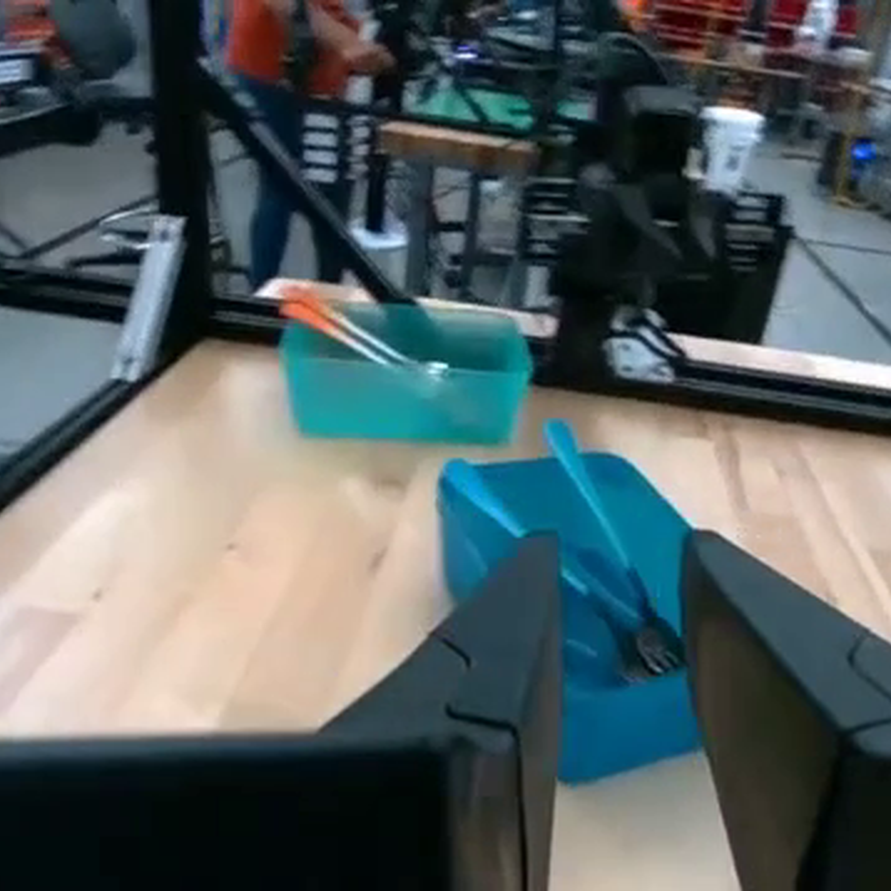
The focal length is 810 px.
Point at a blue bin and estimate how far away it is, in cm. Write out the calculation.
Pixel: (357, 399)
Edge pixels: (283, 367), (530, 378)
Size in the image = √((530 - 283)² + (378 - 367)²) = 247 px
True size ≈ 18.3 cm
Distance from the camera = focal length × true size / size in the image = 810 × 18.3 / 247 = 60.0 cm
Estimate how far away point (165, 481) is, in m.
0.541
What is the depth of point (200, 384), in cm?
67.3
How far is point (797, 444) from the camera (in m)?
0.714
